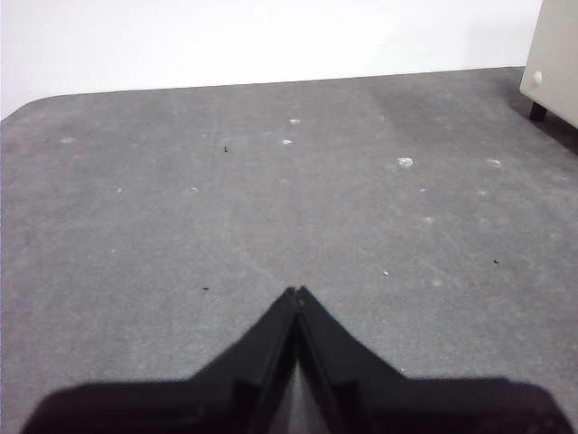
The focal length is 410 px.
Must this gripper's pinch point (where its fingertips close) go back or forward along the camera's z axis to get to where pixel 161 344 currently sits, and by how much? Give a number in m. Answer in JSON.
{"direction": "forward", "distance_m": 0.133}

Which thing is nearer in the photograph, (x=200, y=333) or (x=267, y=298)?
(x=200, y=333)

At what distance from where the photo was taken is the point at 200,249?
33.5 centimetres

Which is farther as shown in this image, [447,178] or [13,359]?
[447,178]

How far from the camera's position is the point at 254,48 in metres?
0.695

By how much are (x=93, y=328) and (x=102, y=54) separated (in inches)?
22.09

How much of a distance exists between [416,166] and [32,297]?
36.8cm

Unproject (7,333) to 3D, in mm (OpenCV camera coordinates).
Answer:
(-187, 75, 267)

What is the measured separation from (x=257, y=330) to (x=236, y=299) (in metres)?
0.192

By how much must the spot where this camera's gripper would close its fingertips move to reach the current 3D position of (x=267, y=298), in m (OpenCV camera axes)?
(-0.021, 0.027, 0.163)

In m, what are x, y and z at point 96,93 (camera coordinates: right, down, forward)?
(-0.338, -0.209, 0.696)

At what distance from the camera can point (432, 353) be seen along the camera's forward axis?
24.5cm

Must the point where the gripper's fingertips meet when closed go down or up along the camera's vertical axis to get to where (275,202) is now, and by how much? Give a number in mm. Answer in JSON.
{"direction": "up", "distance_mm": 44}

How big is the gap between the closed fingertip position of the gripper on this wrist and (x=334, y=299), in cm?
16.4

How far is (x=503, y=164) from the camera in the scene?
17.27 inches

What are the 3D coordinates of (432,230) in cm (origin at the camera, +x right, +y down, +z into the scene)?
(11.5, 1.1, 34.7)

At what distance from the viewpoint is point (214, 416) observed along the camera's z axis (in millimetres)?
52

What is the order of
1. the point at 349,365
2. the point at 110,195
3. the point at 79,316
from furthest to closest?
the point at 110,195 > the point at 79,316 > the point at 349,365

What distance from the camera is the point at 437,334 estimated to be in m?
0.256

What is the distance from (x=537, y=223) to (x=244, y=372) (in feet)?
1.132

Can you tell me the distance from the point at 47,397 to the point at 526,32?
852 millimetres

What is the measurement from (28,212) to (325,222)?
28.1 centimetres

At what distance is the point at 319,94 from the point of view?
2.159ft

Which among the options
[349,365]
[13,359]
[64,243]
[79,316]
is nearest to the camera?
[349,365]

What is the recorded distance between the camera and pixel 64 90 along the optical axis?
2.295 feet

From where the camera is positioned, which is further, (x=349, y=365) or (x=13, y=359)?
(x=13, y=359)

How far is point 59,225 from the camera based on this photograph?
0.369 meters
